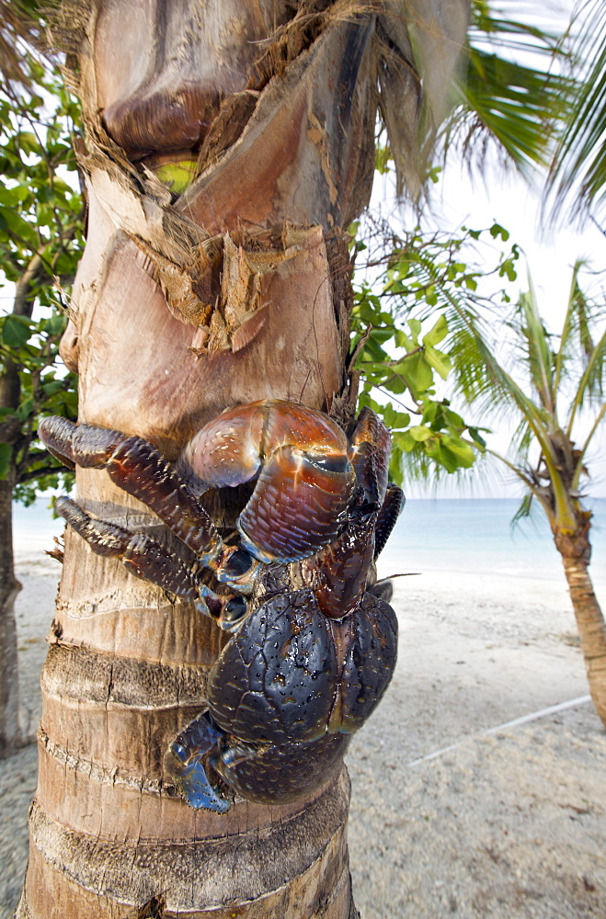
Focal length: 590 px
The breadth of the coconut crab is about 13 in.
